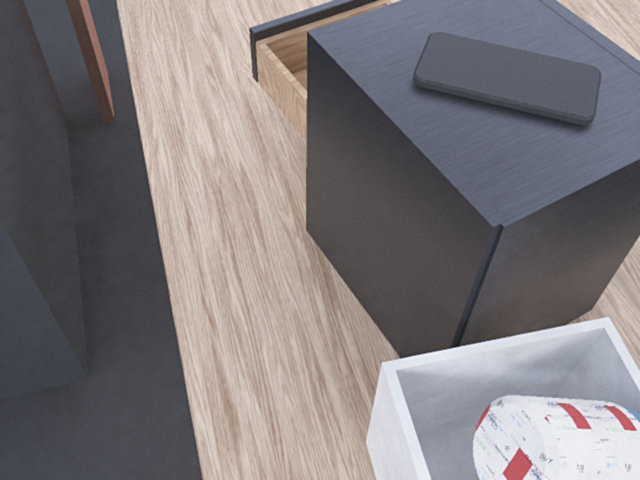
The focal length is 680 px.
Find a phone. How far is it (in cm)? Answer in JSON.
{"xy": [509, 77], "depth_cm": 56.6}
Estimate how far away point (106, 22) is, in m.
2.16
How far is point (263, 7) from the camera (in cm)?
112.7
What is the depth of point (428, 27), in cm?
62.0
